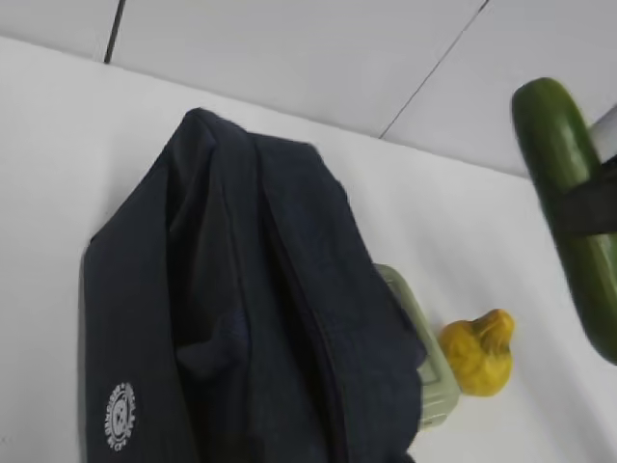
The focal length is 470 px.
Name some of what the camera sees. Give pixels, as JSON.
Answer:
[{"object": "lunch box", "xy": [430, 377]}, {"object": "pear", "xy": [479, 352]}, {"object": "bag", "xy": [251, 319]}]

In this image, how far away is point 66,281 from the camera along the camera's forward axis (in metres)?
0.314

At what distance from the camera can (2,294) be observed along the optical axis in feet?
0.967

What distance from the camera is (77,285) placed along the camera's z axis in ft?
1.032

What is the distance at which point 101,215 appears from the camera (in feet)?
1.143
